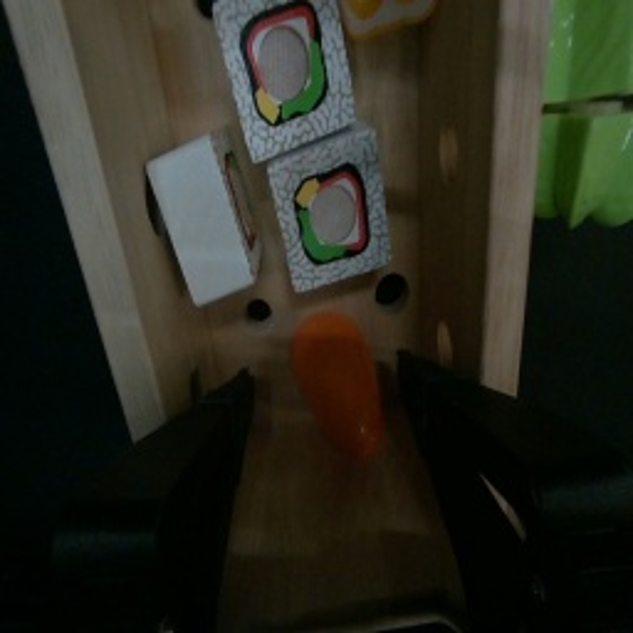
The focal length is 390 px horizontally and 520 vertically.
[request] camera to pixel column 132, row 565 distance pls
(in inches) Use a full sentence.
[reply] The distance from the camera to pixel column 132, row 565 is 3 inches.
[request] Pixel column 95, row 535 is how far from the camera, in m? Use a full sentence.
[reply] The estimated depth of pixel column 95, row 535 from the camera is 0.07 metres.
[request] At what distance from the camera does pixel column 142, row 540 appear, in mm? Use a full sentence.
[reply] Pixel column 142, row 540 is at a depth of 69 millimetres.
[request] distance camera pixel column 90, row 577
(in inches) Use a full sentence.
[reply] Along the camera's viewing axis, pixel column 90, row 577 is 3 inches out.
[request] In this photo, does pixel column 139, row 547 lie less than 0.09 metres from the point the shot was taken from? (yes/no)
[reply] Yes
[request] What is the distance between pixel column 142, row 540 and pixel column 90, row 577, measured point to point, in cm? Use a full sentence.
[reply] distance from pixel column 142, row 540 to pixel column 90, row 577 is roughly 1 centimetre
